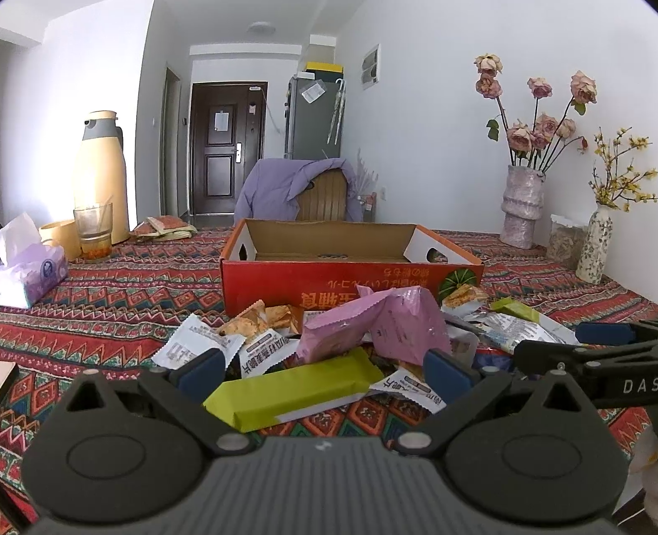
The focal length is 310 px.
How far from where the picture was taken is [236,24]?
9.562ft

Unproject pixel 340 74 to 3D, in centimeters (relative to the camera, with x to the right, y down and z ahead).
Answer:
(12.5, -208.3, 291.0)

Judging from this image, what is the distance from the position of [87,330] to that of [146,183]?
2990mm

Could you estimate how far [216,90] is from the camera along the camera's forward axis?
13.163 feet

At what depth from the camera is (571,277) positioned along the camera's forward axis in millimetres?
568

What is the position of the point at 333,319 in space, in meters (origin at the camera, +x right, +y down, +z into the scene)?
(0.003, 0.036, 0.214)

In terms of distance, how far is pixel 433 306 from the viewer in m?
0.218

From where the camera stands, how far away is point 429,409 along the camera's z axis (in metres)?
0.202

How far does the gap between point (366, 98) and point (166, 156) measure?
8.677 feet

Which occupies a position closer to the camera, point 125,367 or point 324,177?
point 125,367

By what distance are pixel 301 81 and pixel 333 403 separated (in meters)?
3.274

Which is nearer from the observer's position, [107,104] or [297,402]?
[297,402]

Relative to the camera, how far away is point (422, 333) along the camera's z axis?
0.738 feet

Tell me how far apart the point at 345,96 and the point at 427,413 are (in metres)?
3.246

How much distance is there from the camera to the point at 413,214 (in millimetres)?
1729

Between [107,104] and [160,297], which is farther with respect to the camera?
[107,104]

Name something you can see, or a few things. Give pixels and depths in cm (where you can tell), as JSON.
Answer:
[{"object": "crumpled pink bag", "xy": [378, 326], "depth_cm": 25.4}, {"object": "red cardboard box", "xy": [349, 285]}, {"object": "long lime-green bar", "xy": [295, 389], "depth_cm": 21.8}]

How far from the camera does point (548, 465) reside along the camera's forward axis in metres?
0.040
